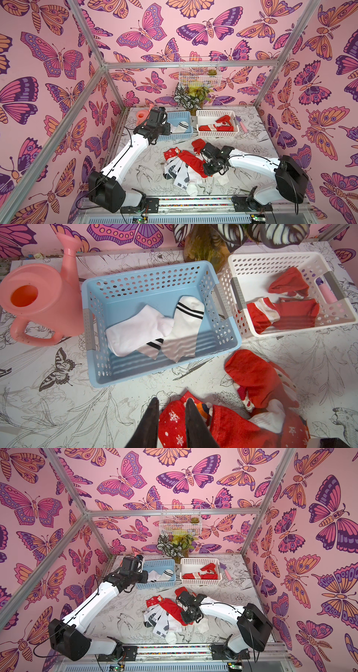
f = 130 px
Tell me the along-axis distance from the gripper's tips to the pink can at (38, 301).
About 5.6 inches.
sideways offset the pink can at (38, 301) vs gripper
8.7 inches left.
